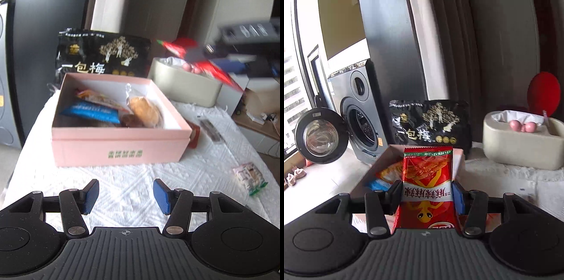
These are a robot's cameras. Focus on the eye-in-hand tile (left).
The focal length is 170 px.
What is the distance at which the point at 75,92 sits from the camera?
28.6 centimetres

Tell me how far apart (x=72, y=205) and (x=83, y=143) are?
12.7 centimetres

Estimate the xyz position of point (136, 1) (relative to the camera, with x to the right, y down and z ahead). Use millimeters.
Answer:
(2, -671, 597)

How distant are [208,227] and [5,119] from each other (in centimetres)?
94.9

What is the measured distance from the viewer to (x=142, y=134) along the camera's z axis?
0.706 ft

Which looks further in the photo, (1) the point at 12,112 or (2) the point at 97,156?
(1) the point at 12,112

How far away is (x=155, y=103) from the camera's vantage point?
350mm

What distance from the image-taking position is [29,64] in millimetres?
524

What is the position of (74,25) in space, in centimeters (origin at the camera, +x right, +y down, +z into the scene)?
(-21.2, -39.2, 43.7)

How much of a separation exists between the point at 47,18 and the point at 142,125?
1.760 feet

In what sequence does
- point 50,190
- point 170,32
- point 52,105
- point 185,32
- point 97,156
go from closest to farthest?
point 50,190 < point 97,156 < point 52,105 < point 170,32 < point 185,32

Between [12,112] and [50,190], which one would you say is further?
[12,112]

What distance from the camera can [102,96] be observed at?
285 mm

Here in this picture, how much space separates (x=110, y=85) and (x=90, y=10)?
293 mm

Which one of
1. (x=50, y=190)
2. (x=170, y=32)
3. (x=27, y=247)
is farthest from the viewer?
(x=170, y=32)

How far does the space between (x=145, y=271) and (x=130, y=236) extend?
18 millimetres

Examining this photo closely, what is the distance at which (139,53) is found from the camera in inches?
15.32

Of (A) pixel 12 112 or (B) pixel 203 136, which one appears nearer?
(B) pixel 203 136

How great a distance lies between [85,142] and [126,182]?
3.09 inches

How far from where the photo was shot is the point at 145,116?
0.298 metres

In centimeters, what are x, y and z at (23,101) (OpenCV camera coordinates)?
(-54.7, -18.7, 63.2)

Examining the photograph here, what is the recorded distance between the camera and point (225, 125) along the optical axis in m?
0.451

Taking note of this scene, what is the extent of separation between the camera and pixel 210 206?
80mm
